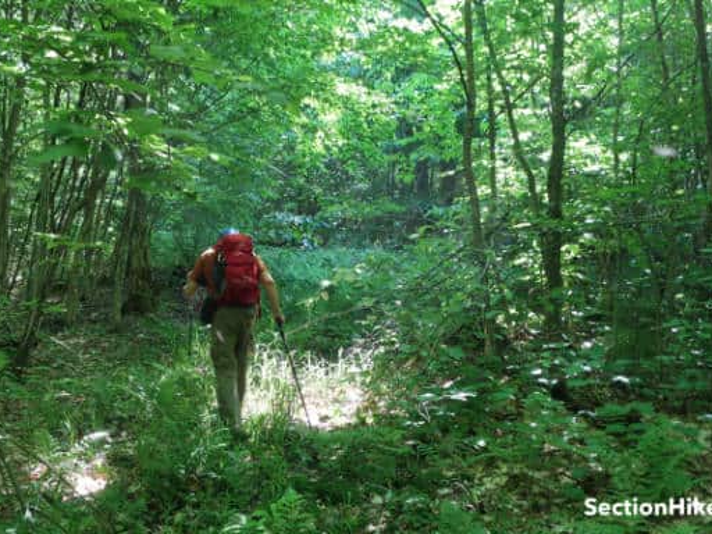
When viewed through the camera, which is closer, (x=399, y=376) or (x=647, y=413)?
(x=647, y=413)

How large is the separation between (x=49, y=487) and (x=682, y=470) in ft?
13.0

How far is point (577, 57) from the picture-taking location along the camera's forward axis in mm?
5390

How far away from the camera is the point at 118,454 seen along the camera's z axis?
4212 millimetres

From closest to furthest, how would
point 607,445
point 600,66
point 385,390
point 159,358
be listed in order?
point 607,445
point 600,66
point 385,390
point 159,358

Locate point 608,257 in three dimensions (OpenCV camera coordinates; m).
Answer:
(2.52, -0.09, 5.90)

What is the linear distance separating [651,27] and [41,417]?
6647 mm

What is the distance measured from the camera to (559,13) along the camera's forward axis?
4.87 m

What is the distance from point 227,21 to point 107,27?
404 cm

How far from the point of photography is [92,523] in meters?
3.14

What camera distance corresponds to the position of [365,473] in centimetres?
391

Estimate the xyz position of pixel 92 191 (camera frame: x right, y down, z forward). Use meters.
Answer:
(-2.20, -0.63, 4.70)

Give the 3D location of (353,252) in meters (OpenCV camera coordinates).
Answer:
(-0.05, -0.31, 12.22)

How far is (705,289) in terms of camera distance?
5.30 meters

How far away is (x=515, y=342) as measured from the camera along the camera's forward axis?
6.22m

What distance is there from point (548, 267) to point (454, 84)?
9.38 ft

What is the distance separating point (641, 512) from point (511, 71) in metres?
4.28

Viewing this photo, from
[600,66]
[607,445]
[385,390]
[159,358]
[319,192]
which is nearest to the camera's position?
[607,445]

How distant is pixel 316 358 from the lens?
7343mm

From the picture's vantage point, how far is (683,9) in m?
5.37

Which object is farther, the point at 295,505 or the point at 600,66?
the point at 600,66

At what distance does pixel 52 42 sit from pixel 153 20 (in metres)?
0.45
